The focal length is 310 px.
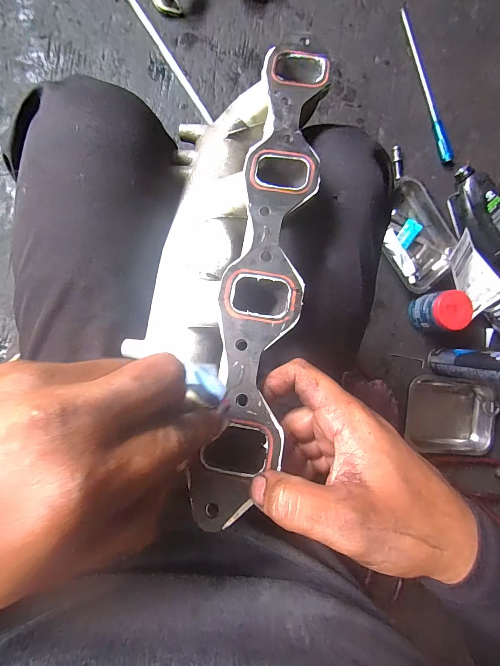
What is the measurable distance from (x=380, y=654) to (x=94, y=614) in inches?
6.14

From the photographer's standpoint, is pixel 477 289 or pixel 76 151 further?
pixel 477 289

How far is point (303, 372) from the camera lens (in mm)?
212

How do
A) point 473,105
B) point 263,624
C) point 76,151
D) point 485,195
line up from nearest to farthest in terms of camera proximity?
point 263,624 → point 76,151 → point 485,195 → point 473,105

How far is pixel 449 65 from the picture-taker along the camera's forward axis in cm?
82.0

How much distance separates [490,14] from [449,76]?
23.2cm

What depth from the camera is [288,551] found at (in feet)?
0.75

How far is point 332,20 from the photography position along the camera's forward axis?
76.6cm

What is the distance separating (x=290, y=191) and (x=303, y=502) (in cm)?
21.6

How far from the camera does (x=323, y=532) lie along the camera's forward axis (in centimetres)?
15.6

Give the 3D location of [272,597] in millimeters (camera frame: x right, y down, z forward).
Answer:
(14, 161, 190)

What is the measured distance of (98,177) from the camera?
10.15 inches

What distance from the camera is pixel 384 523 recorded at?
0.16 meters

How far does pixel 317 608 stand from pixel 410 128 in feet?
3.19

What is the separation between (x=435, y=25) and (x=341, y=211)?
3.057ft

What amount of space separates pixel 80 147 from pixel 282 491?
29.2 centimetres

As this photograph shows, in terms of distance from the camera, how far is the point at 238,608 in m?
0.18

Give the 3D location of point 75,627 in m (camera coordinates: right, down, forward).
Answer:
(-0.090, 0.152, 0.161)

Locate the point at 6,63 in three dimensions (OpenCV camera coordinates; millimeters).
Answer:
(-512, -569, 657)

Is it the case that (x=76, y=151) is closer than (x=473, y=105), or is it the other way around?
(x=76, y=151)

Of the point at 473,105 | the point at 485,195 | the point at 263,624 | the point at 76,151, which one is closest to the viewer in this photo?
the point at 263,624

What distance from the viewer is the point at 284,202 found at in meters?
0.24

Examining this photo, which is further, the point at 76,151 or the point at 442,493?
the point at 76,151
